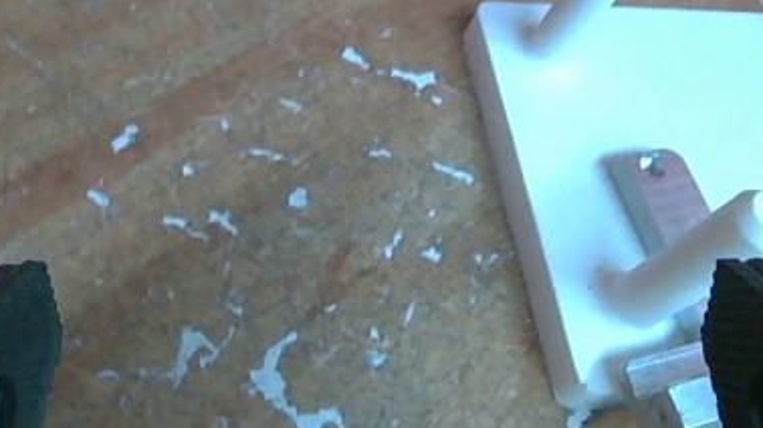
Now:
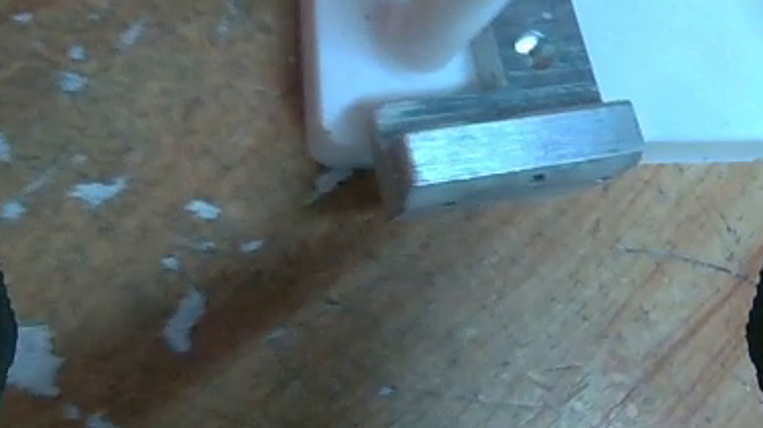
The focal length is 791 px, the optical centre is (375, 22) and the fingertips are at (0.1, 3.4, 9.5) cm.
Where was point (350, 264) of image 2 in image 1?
out of view
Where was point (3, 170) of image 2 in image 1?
out of view
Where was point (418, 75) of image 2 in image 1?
[641, 331]
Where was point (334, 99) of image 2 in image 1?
[583, 358]
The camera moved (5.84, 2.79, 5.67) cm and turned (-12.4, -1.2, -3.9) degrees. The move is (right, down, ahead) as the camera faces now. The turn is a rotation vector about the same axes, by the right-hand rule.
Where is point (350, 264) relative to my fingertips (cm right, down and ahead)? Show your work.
Same point in image 1: out of view, so can't triangulate
Depth by eye ≈ 15.1 cm
Right of the camera = (x - centre x) * depth / focal length = (350 - 375) * 15.1 / 791 = -0.5 cm
Down from the camera = (y - centre y) * depth / focal length = (264 - 22) * 15.1 / 791 = 4.6 cm
Offset = (right, down, depth) - fingertips = (-0.5, 4.6, 15.1) - (0.1, 3.4, 9.5) = (-0.6, 1.2, 5.6) cm
Would closing now pinch that exact spot? no
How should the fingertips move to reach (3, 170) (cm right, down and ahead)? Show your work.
Same point in image 1: out of view, so can't triangulate
Depth by eye ≈ 14.1 cm
Right of the camera = (x - centre x) * depth / focal length = (3 - 375) * 14.1 / 791 = -6.6 cm
Down from the camera = (y - centre y) * depth / focal length = (170 - 22) * 14.1 / 791 = 2.6 cm
Offset = (right, down, depth) - fingertips = (-6.6, 2.6, 14.1) - (0.1, 3.4, 9.5) = (-6.7, -0.8, 4.6) cm
Would closing now pinch that exact spot? no
